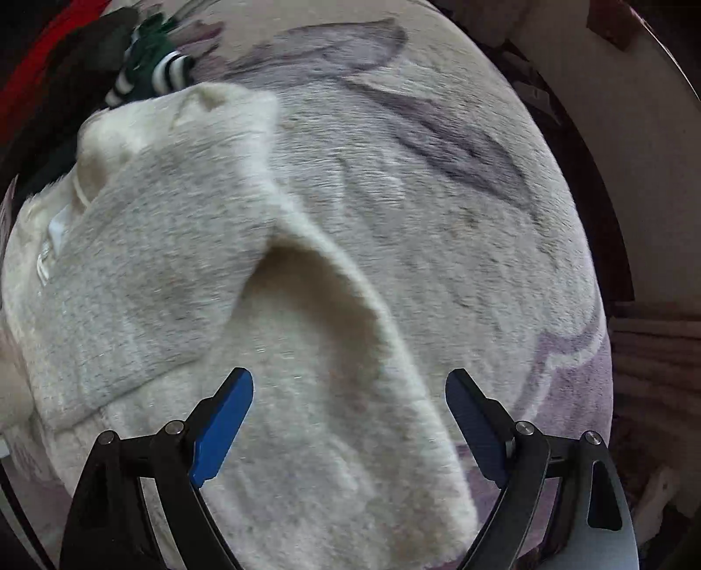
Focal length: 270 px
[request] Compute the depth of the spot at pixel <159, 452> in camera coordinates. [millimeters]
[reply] 47 mm
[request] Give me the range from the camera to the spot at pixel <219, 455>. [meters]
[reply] 0.063 m
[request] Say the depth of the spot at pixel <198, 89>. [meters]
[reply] 0.166 m
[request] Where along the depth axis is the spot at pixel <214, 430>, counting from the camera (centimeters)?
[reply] 6.4 cm
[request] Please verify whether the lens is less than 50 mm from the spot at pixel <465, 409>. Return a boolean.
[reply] false
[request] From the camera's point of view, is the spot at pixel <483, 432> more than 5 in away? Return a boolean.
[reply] false
